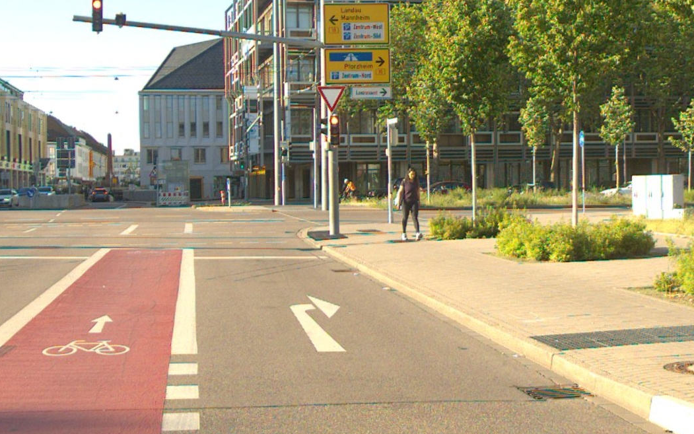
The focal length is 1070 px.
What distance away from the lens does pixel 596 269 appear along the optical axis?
16.5 metres

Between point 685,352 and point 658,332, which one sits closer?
point 685,352

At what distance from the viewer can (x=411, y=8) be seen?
7662 cm

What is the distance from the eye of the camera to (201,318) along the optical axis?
12.6 m

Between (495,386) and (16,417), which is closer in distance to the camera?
(16,417)

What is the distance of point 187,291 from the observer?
15.5m

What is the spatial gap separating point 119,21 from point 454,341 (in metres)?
19.9

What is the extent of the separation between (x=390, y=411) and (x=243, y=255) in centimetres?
1571

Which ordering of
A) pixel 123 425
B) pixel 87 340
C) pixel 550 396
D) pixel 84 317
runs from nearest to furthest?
1. pixel 123 425
2. pixel 550 396
3. pixel 87 340
4. pixel 84 317

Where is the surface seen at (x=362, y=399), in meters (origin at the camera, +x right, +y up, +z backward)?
(0.12, -1.26, -7.76)

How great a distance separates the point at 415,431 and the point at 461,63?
1997 cm

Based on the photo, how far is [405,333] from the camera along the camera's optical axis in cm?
1137

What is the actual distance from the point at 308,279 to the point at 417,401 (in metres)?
9.87

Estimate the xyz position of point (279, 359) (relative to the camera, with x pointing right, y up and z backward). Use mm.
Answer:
(-607, -1219, -9653)

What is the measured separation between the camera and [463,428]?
22.6 ft

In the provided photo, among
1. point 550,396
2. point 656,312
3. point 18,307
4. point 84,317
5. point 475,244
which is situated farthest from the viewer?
point 475,244

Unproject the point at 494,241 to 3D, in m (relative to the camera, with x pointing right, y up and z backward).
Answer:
(3.36, -0.53, -24.16)

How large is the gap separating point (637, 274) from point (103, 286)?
7.99m

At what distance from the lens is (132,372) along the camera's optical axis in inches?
353

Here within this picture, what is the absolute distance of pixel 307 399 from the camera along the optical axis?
25.5 feet

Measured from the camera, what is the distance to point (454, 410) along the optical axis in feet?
24.3

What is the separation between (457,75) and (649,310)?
15.1 meters

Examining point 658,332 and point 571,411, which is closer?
point 571,411
